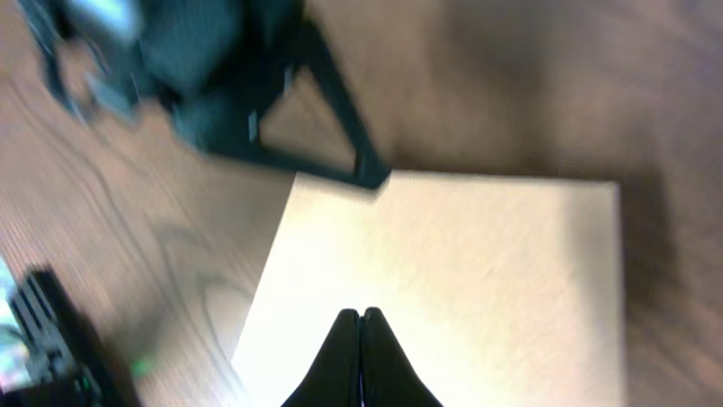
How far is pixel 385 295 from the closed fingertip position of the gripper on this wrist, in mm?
119

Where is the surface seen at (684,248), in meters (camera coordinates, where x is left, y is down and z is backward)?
(-0.228, 0.032, -0.254)

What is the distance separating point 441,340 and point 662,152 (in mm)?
226

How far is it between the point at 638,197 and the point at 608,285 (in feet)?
0.46

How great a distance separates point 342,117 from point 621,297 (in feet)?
0.82

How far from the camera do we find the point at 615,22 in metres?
0.30

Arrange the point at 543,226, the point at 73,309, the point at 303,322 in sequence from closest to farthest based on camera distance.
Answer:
the point at 543,226 → the point at 303,322 → the point at 73,309

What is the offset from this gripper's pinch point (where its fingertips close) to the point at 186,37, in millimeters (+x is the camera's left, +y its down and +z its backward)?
(48, -81, -8)

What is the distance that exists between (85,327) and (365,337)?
0.54 meters

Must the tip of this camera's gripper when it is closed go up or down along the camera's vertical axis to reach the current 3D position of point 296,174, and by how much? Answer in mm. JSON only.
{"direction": "up", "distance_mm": 46}

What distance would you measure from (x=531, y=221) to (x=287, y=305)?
6.04 inches

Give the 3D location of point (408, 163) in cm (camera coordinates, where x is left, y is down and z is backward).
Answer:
(-4.7, -3.6, -34.1)

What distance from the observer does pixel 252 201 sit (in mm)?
401

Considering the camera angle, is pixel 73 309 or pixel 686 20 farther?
pixel 73 309

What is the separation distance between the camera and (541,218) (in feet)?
0.62

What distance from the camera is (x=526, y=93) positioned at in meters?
0.31

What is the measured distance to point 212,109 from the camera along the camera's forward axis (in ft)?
0.41

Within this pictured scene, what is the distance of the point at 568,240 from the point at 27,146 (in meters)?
0.77

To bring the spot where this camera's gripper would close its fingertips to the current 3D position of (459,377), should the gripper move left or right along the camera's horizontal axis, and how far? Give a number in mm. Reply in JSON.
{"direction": "right", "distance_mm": 51}

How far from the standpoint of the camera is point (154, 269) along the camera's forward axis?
1.438 feet

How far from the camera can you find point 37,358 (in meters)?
0.45

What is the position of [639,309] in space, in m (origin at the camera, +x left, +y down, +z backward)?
(-0.200, 0.076, -0.258)

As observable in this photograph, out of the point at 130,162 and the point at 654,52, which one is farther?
the point at 130,162

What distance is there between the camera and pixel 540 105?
306 mm

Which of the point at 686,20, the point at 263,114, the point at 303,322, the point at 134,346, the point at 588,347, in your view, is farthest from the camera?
the point at 134,346

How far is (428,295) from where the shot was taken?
0.662 feet
